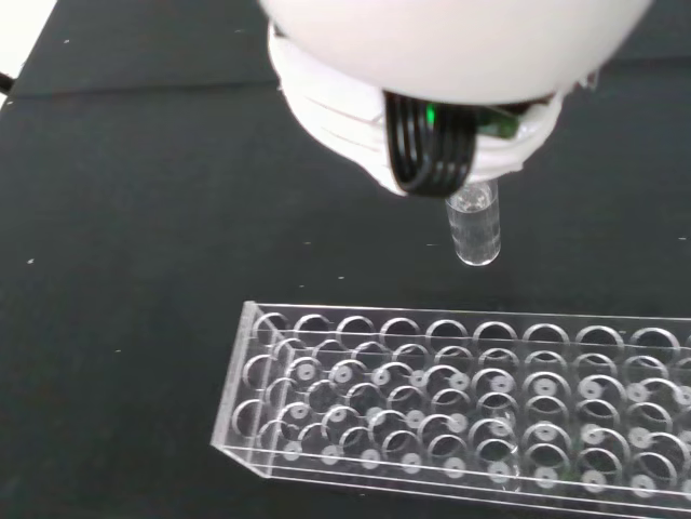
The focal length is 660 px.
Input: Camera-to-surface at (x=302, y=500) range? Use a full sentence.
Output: In camera coordinates, the surface at (x=302, y=500) has a depth of 0.379 metres.
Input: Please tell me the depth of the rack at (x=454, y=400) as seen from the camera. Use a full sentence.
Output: Along the camera's viewing axis, the rack at (x=454, y=400) is 0.386 metres out.
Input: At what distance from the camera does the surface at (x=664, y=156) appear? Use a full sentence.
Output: From the viewpoint of this photo, the surface at (x=664, y=156) is 0.437 metres away.
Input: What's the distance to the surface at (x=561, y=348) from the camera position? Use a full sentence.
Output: The camera sees the surface at (x=561, y=348) at a depth of 0.387 metres.
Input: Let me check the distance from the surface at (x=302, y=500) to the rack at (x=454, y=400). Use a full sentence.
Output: The 3D distance between the surface at (x=302, y=500) and the rack at (x=454, y=400) comes to 0.104 metres.
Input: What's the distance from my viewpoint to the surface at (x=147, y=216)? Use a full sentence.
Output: Looking through the camera, the surface at (x=147, y=216) is about 0.510 metres away.
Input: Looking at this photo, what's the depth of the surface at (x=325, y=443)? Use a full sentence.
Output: In camera coordinates, the surface at (x=325, y=443) has a depth of 0.390 metres.
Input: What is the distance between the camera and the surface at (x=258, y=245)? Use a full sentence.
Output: Along the camera's viewing axis, the surface at (x=258, y=245) is 0.473 metres out.
